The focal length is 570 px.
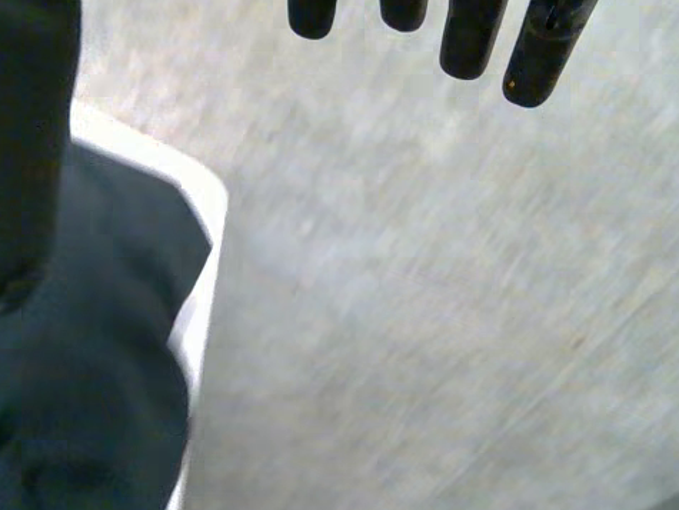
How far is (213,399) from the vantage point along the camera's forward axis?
2.541ft

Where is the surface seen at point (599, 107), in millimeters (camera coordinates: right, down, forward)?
(270, -154, 603)

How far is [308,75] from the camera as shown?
554 mm

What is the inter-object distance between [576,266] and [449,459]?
36.3 cm

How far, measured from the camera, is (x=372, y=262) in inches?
26.66

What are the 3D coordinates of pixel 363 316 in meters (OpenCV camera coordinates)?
(0.029, 0.077, 0.719)

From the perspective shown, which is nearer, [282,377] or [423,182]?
[423,182]

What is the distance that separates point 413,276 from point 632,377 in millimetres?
366

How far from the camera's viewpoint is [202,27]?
519 mm

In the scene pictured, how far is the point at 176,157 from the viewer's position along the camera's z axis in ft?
1.86

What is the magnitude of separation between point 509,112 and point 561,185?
0.366 feet

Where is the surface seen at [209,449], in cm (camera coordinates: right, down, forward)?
(-19.2, 28.6, 82.9)

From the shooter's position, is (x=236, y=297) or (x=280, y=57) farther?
(x=236, y=297)

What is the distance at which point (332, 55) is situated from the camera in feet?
1.79

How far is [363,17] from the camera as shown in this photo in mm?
531

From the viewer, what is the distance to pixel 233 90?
554 mm

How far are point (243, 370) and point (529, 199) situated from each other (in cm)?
41.7

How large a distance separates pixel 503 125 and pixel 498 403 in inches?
16.26

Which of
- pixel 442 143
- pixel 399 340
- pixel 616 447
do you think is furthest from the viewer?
pixel 616 447

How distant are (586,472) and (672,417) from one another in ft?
0.50

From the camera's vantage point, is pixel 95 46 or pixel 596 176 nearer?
pixel 95 46

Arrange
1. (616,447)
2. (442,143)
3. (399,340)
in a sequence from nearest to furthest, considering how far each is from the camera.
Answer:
(442,143), (399,340), (616,447)

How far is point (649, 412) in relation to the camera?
33.75 inches
